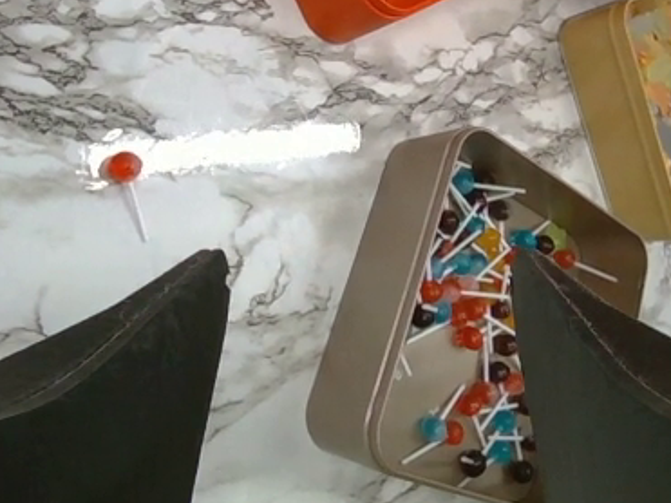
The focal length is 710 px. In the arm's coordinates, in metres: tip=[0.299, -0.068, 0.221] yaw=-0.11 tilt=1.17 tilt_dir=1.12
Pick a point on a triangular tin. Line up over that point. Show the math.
Triangular tin: at (377, 332)
Where the gripper would land: (99, 286)
Offset right in the image ~ 0.123 m
Offset up in the image ~ -0.022 m
Image right, in the arm's axes = (cos(yaw), sin(yaw)) = (cos(-0.11), sin(-0.11)) = (0.994, -0.110)
Image up, in the arm's axes = (-sin(yaw), cos(yaw)) = (0.110, 0.994)
Move = offset right * image right + offset up * image up = 0.123 * (0.994, -0.110) + (-0.022) * (0.110, 0.994) = (0.120, -0.035) m
New position = tip + move = (0.299, -0.068) + (0.120, -0.035) = (0.419, -0.103) m
Distance to move = sqrt(0.120**2 + (-0.035)**2) = 0.125 m
Lined up before the move (within 0.02 m)? 0.125 >= 0.02, so no
